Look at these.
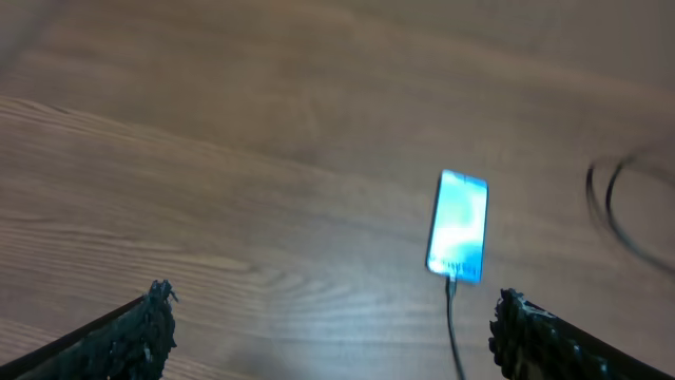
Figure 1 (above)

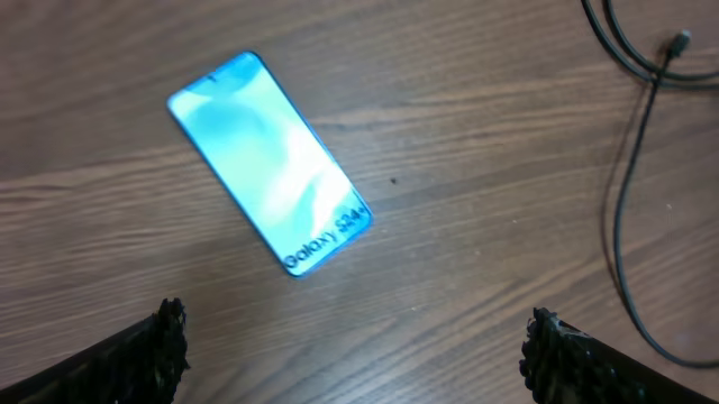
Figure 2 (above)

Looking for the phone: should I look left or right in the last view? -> Left
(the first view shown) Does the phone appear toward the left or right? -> Right
